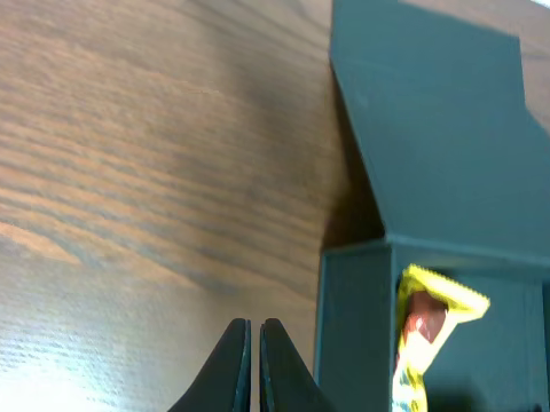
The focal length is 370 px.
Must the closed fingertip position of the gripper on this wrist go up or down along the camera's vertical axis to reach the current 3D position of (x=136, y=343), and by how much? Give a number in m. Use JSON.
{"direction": "down", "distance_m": 0.050}

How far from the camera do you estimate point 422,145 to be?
260 mm

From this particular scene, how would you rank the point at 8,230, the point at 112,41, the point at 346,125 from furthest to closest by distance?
the point at 346,125 > the point at 112,41 > the point at 8,230

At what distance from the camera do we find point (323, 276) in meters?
0.264

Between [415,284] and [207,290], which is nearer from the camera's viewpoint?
[207,290]

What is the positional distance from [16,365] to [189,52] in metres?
0.231

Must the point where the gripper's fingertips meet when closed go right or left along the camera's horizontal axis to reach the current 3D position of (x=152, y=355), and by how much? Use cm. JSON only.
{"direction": "left", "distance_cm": 6.9}

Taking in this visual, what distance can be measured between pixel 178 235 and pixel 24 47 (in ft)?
0.526

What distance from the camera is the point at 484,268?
0.255 meters

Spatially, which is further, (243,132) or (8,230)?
(243,132)

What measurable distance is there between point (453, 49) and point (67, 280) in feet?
1.221

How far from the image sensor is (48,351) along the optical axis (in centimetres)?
20.5

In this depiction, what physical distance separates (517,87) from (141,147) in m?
0.352

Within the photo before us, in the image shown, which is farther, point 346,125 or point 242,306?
point 346,125

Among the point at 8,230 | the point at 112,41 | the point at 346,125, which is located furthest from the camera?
the point at 346,125

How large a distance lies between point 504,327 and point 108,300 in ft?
0.977

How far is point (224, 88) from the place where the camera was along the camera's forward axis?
273 millimetres

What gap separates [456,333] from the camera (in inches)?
11.38

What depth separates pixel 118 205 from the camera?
233 millimetres

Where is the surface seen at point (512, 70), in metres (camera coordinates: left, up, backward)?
(-0.229, 0.132, -0.371)

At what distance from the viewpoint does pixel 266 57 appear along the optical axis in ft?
0.949

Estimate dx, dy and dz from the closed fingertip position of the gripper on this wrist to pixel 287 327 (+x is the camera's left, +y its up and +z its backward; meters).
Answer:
(-0.014, -0.049, -0.157)

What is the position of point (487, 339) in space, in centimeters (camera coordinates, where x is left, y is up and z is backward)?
(-16.5, -10.4, -29.6)

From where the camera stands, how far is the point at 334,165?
288 mm

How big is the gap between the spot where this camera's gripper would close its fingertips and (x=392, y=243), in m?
0.121

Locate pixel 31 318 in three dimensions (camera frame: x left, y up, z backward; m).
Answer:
(0.141, -0.065, -0.206)

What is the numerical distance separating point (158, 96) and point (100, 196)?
0.081 metres
